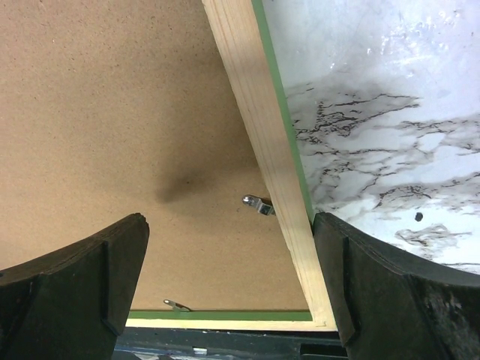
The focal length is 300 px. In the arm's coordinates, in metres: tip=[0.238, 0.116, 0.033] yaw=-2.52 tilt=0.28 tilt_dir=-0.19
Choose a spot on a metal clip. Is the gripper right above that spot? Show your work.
Metal clip: at (264, 206)
Going straight down, the gripper lands at: (235, 203)
Error right in the picture ~ 0.016 m
Error up in the picture ~ 0.001 m
Picture right, in the arm's axes = (cos(yaw), sin(yaw)) = (cos(-2.52), sin(-2.52)) = (-0.813, -0.582)
Picture up, in the arm's axes = (-sin(yaw), cos(yaw)) = (0.582, -0.813)
Move = error right * picture right + error up * picture up = 0.016 * (-0.813, -0.582) + 0.001 * (0.582, -0.813) = (-0.012, -0.010) m
Goal = tip + move = (0.238, 0.116) + (-0.012, -0.010) = (0.226, 0.106) m
Distance to move = sqrt((-0.012)**2 + (-0.010)**2) = 0.016 m
Lined up (within 0.02 m)? 0.016 < 0.02, so yes
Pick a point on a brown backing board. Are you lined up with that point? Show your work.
Brown backing board: at (122, 124)
Going straight down, the gripper lands at: (235, 203)
Error right in the picture ~ -0.054 m
Error up in the picture ~ 0.043 m
Picture right, in the arm's axes = (cos(yaw), sin(yaw)) = (cos(-2.52), sin(-2.52)) = (-0.813, -0.582)
Picture up, in the arm's axes = (-sin(yaw), cos(yaw)) = (0.582, -0.813)
Move = error right * picture right + error up * picture up = -0.054 * (-0.813, -0.582) + 0.043 * (0.582, -0.813) = (0.069, -0.004) m
Goal = tip + move = (0.238, 0.116) + (0.069, -0.004) = (0.307, 0.112) m
Distance to move = sqrt(0.069**2 + (-0.004)**2) = 0.069 m
Lined up (within 0.02 m)? 0.069 >= 0.02, so no
